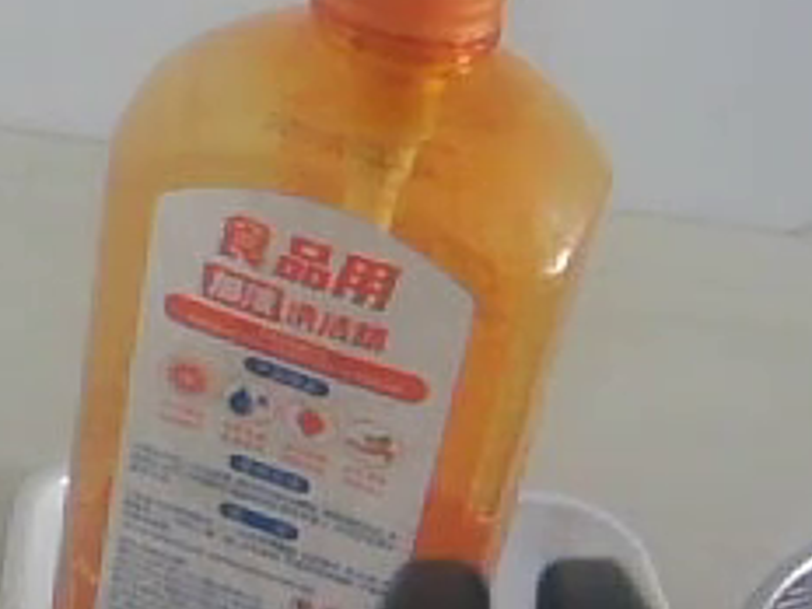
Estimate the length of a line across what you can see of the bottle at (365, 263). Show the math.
Real size ≈ 8.8 cm
Edges: (107, 188), (561, 320)
Size in the image = √((561 - 107)² + (320 - 188)²) = 473 px
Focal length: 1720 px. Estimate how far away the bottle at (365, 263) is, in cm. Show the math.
Depth = focal length · real size / size in the image = 1720 · 8.8 / 473 = 32.0 cm
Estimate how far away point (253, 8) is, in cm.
67.9
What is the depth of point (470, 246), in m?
0.306
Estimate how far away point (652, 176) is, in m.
0.769
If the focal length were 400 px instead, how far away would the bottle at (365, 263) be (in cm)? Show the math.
Depth = focal length · real size / size in the image = 400 · 8.8 / 473 = 7.4 cm
